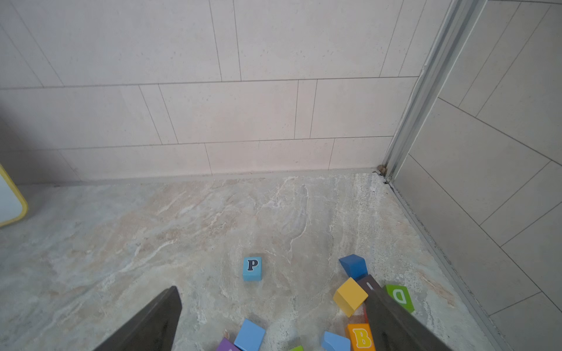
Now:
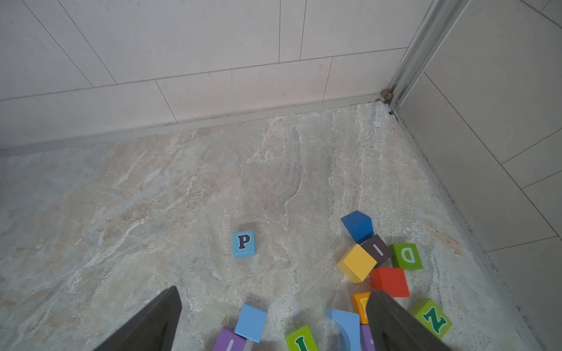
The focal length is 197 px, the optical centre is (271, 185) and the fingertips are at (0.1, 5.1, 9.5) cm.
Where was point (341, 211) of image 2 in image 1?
[339, 253]
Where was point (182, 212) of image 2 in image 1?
[205, 239]
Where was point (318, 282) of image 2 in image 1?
[315, 312]
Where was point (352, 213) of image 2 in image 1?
[349, 256]
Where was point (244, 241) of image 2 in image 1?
[253, 265]
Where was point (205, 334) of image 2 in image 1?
[206, 344]
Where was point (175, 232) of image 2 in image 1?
[197, 253]
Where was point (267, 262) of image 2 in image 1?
[270, 288]
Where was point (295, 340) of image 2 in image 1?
out of view
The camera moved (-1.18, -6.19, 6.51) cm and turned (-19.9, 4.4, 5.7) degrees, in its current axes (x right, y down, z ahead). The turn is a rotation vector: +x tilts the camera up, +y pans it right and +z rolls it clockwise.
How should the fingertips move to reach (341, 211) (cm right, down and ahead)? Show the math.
Match in image 1: (339, 253)
Lens distortion: small, but non-square pixels can throw off triangulation
Depth by eye ≈ 30.1 cm
Right of the camera ≈ 10.6 cm
Down from the camera ≈ 3.6 cm
Offset = (right, down, depth) - fingertips = (10.6, 3.6, 30.1) - (0.1, 5.1, 9.5) = (10.5, -1.5, 20.6) cm
If I closed now, would that point be between the fingertips? no
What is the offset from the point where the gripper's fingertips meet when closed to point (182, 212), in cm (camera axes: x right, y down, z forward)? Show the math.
Match in image 1: (205, 239)
Lens distortion: small, but non-square pixels can throw off triangulation
Depth by eye ≈ 30.5 cm
Right of the camera ≈ -13.8 cm
Down from the camera ≈ 3.9 cm
Offset = (right, down, depth) - fingertips = (-13.8, 3.9, 30.5) - (0.1, 5.1, 9.5) = (-13.9, -1.2, 21.0) cm
If I closed now, would that point be between the fingertips? no
